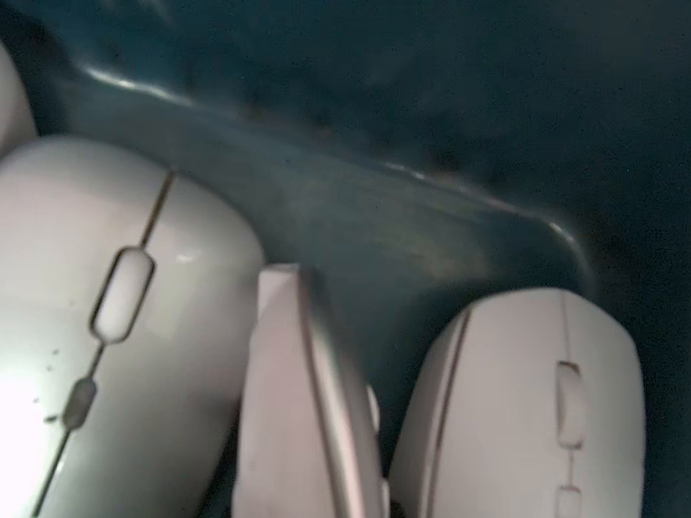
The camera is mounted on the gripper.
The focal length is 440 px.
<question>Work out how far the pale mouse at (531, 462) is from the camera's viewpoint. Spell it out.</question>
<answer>Four inches.</answer>
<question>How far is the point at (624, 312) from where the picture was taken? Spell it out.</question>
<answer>Five inches.</answer>
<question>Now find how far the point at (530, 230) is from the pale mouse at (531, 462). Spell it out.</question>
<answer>Two inches.</answer>
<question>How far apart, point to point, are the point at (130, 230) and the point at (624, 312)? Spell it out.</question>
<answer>Five inches.</answer>
